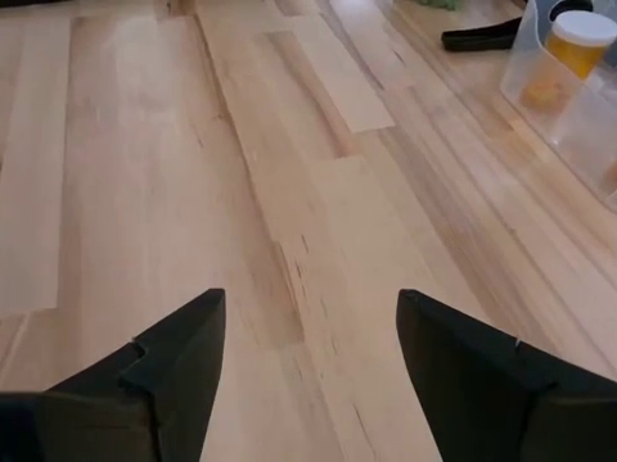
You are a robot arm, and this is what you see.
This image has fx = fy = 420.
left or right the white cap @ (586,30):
Right.
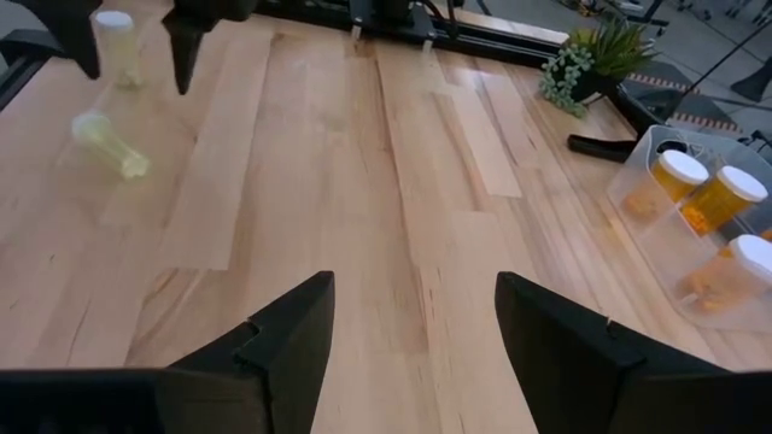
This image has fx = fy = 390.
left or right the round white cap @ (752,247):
Right.
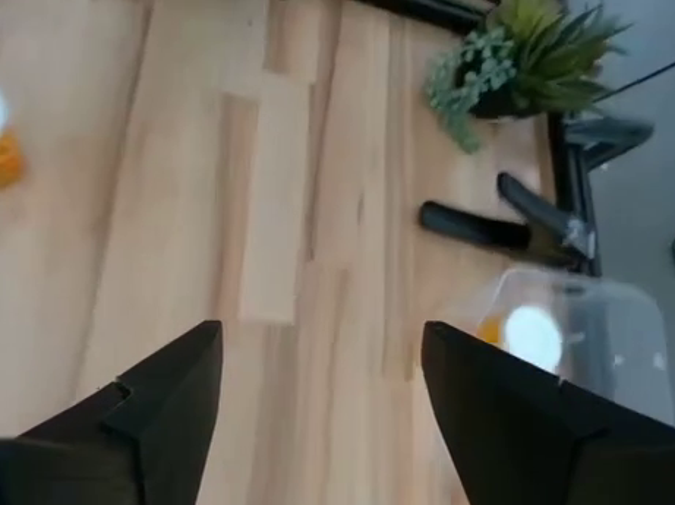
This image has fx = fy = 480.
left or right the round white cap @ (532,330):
Right.
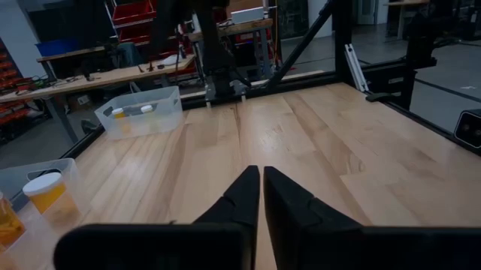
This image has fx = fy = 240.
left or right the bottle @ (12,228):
Left.
